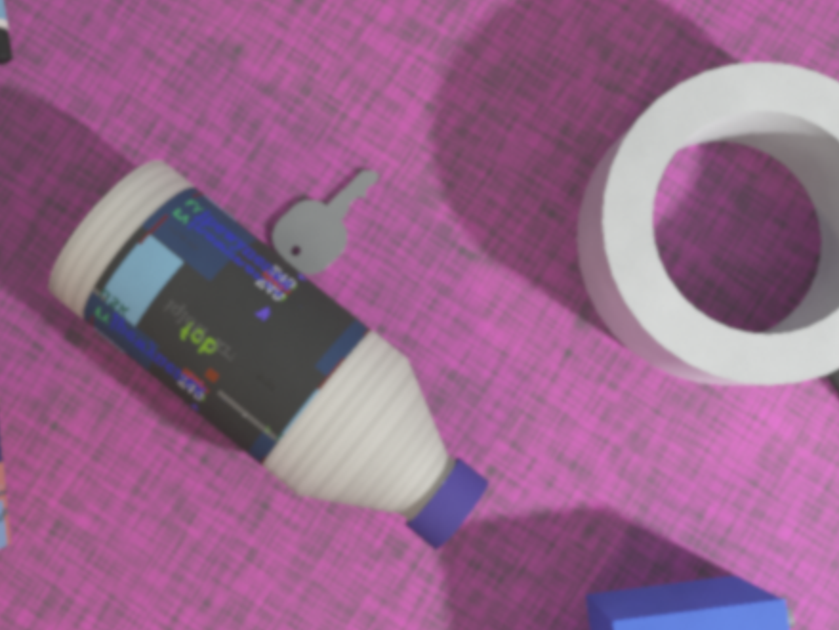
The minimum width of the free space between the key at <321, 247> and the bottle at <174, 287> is 1 centimeter.
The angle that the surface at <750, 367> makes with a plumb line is 90 degrees.
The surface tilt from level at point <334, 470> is 41 degrees.
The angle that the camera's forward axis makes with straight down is 4 degrees.
